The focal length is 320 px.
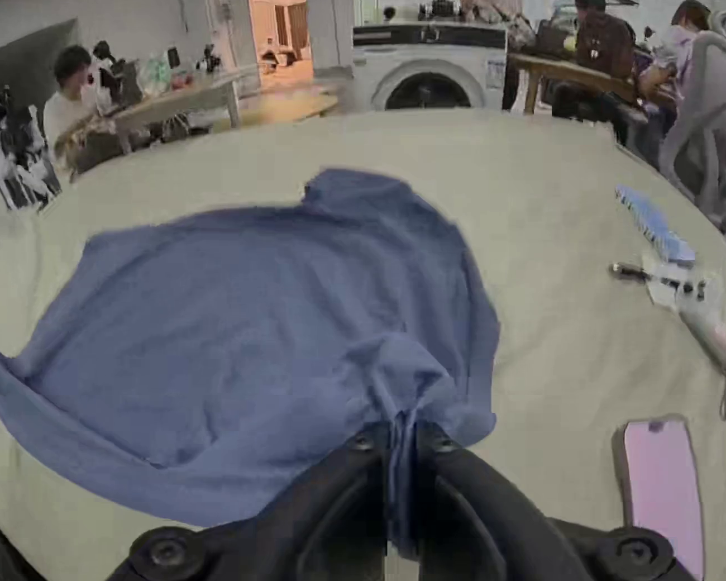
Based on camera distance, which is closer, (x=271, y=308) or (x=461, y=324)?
(x=461, y=324)

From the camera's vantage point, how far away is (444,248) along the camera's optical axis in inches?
13.18

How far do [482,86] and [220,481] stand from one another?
4.403 feet

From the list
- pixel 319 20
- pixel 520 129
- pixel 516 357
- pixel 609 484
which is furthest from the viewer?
pixel 319 20

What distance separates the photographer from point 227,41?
4.23 meters

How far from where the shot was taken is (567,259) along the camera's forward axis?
0.32 m

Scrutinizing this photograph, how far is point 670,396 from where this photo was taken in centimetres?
18.6

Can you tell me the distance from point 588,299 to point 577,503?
0.687 ft

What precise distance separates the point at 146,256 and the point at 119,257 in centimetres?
6.2

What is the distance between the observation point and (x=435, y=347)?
25.5 centimetres

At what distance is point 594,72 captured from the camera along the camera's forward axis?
0.80 meters

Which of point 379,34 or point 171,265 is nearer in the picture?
point 171,265

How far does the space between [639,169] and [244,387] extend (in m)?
0.87

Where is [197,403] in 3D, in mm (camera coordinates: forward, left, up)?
(247, 148, -98)

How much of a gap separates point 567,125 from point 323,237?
861 millimetres

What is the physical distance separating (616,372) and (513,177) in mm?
371

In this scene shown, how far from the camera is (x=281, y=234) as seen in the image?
0.39 metres

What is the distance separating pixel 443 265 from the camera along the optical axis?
31.9 cm

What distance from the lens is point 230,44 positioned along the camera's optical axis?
4335mm

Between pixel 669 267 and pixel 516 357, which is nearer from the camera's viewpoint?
pixel 516 357

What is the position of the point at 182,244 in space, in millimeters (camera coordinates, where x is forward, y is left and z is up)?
(410, 260, 64)

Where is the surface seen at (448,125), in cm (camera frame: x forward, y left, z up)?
(70.7, -20.6, 41.6)

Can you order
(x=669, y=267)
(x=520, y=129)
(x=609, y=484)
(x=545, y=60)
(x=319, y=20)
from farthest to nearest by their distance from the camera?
(x=319, y=20)
(x=545, y=60)
(x=520, y=129)
(x=669, y=267)
(x=609, y=484)
